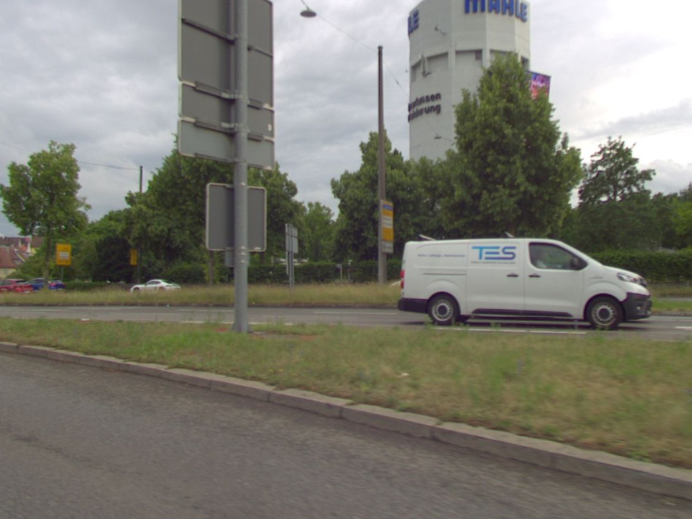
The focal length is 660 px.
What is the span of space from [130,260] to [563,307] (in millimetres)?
52186

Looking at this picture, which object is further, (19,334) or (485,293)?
(485,293)

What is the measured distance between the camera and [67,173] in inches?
1395

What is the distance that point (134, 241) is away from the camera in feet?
190

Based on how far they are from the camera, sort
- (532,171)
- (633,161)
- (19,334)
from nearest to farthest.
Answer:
(19,334), (532,171), (633,161)

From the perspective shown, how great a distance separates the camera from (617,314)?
13001 millimetres

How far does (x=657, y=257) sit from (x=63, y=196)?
1546 inches

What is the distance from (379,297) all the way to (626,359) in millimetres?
19626

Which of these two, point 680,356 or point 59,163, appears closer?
point 680,356

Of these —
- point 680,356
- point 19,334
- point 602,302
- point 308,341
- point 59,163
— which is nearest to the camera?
point 680,356

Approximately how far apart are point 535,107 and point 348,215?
2759 centimetres

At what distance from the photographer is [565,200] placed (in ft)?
90.7

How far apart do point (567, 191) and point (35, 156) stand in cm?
2732

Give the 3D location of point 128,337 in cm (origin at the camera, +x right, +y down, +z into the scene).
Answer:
(-338, 119, 1029)

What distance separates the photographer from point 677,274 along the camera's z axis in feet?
154

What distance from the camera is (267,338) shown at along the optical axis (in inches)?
360

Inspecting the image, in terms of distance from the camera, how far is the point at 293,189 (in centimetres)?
5662

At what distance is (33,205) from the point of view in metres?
34.9

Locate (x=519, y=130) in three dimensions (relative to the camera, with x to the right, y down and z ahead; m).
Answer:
(7.00, -5.04, 26.41)

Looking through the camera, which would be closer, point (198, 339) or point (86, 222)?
point (198, 339)

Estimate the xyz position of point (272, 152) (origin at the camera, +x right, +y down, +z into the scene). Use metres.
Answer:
(-1.23, -1.76, 11.12)

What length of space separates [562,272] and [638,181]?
4135 cm

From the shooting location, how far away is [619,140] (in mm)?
49988
